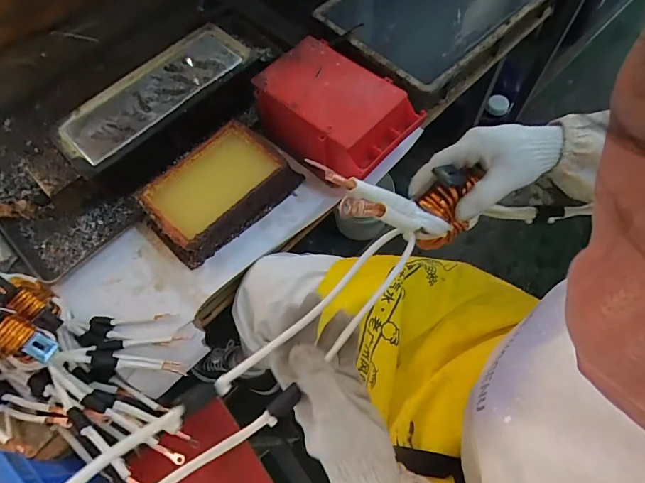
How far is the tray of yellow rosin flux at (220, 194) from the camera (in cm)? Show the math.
Edges: (159, 236), (274, 146)
Physical span ≈ 22.7 cm
Span in the image = √((274 − 159)² + (236 − 146)²) = 146 px
Focal length ≈ 400 px
Distance from the camera = focal length × physical span ÷ span in the image = 400 × 22.7 ÷ 146 = 62.2 cm
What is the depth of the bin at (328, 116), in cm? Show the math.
Edges: (279, 57), (383, 160)
Physical span ≈ 22.8 cm
Span in the image = √((383 − 279)² + (160 − 57)²) = 146 px
Distance from the camera = focal length × physical span ÷ span in the image = 400 × 22.8 ÷ 146 = 62.5 cm
